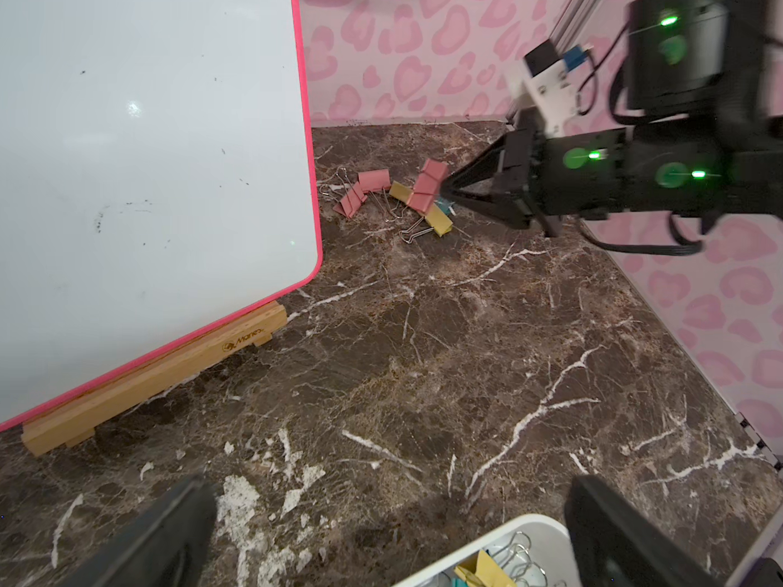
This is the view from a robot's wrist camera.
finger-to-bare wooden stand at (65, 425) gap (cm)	27.4
